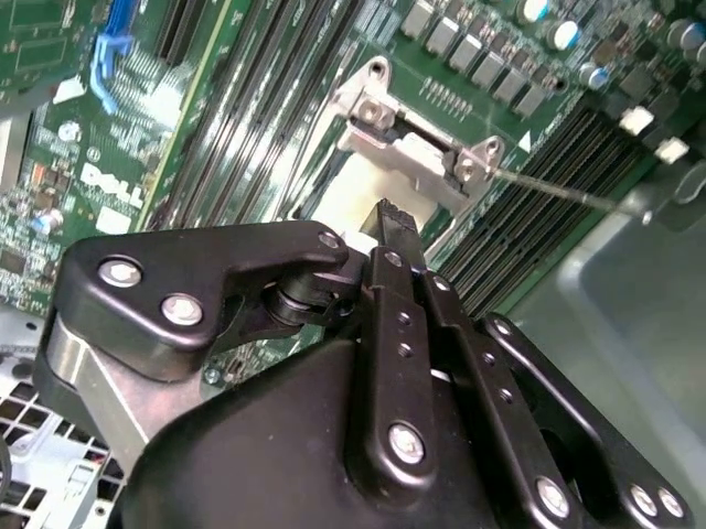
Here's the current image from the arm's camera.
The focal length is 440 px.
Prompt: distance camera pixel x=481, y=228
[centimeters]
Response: 19.1

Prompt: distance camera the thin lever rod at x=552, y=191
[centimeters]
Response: 18.4

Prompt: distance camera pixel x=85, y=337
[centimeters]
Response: 7.0

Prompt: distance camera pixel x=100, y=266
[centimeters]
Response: 7.0

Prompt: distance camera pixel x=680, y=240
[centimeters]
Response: 16.2

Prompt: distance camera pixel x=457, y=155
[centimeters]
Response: 17.5

